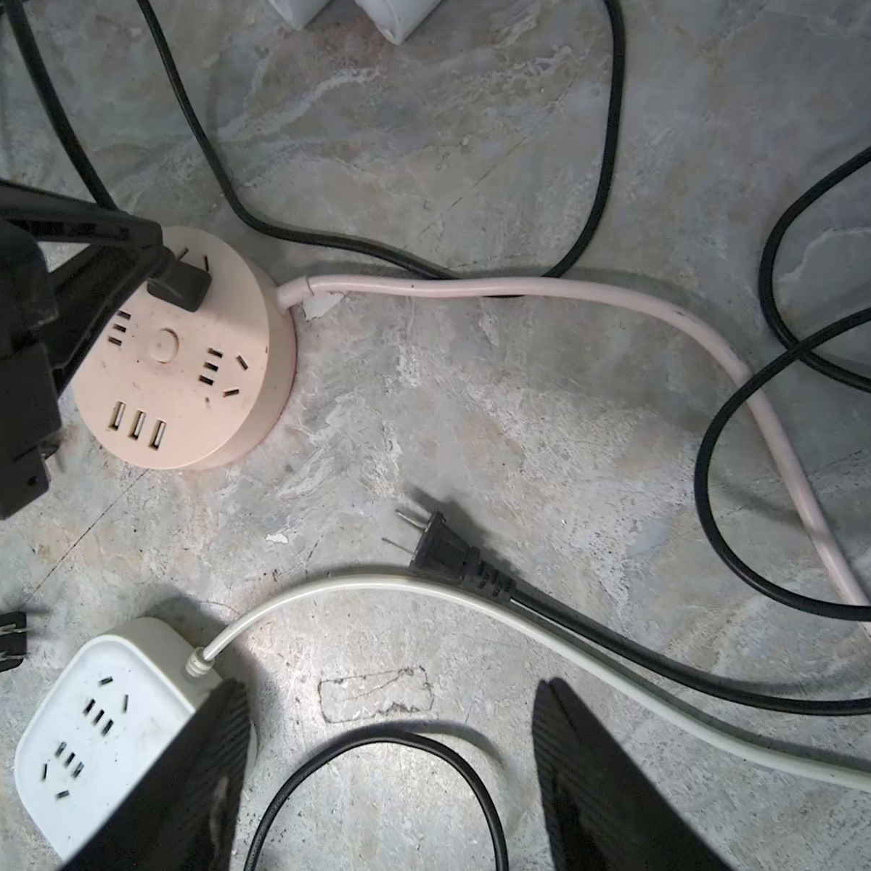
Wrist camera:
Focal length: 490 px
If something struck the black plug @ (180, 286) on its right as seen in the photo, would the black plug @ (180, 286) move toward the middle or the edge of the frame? the edge
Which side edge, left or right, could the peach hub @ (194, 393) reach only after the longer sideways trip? right
